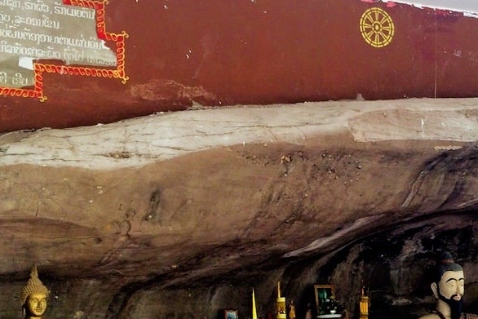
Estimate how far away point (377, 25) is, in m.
7.742
